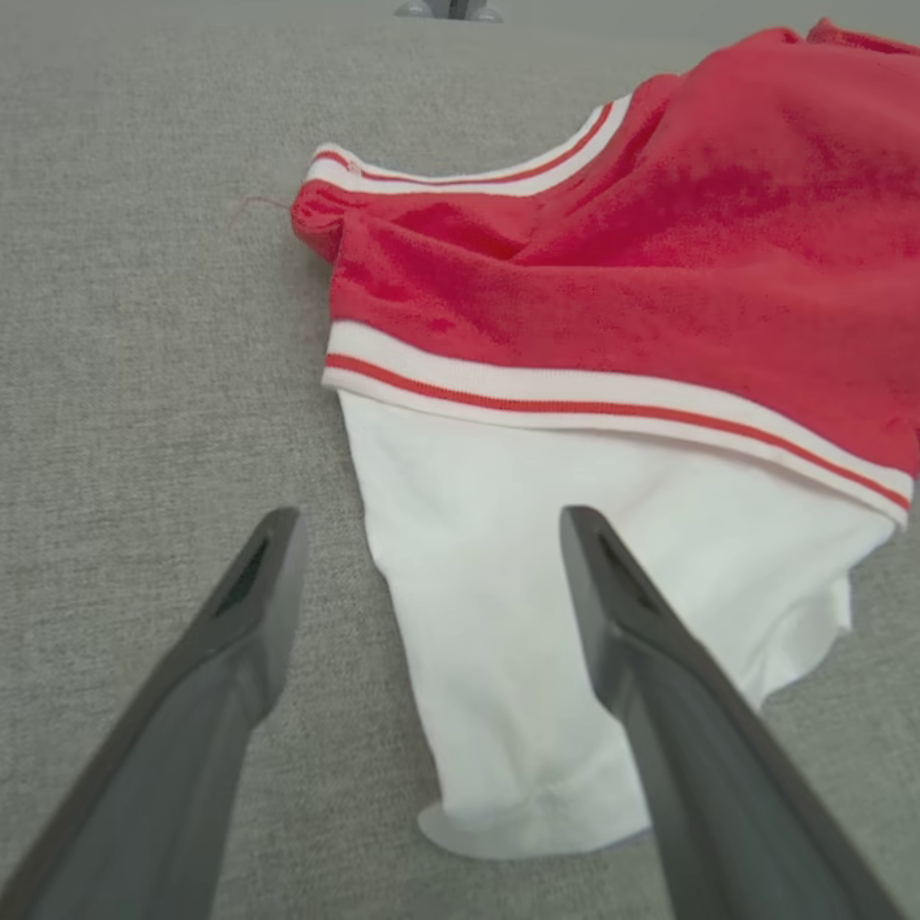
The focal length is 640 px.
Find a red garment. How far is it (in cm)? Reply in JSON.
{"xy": [804, 273], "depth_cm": 18.9}
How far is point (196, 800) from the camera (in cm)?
6.6
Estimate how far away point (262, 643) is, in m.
0.08
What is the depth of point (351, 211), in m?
0.17
